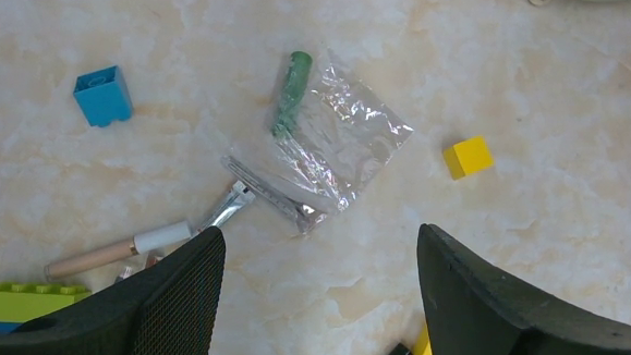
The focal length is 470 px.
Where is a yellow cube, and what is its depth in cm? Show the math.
Location: (468, 158)
Edges: (447, 165), (488, 149)
Span in pixels = √((488 − 447)² + (165 − 149)²) = 44 px
Real span ≈ 3.3 cm
Distance = focal length × real span / span in pixels = 470 × 3.3 / 44 = 35.2 cm
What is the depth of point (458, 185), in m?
0.38
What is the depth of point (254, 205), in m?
0.36
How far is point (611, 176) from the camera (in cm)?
38.9
